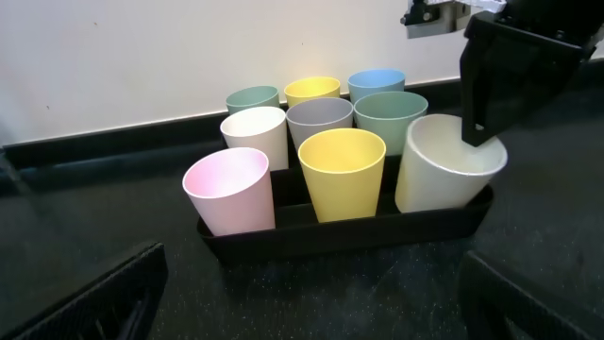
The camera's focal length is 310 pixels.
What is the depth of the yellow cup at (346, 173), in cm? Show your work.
Physical size ≈ 7.0 cm
Edge pixels: (304, 178), (382, 169)
Size in pixels = √((382 - 304)² + (178 - 169)²) = 79 px
Depth = focal length × physical size / size in pixels = 310 × 7.0 / 79 = 27.5 cm
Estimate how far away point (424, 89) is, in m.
0.525
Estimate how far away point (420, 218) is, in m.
0.274
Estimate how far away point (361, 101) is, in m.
0.379
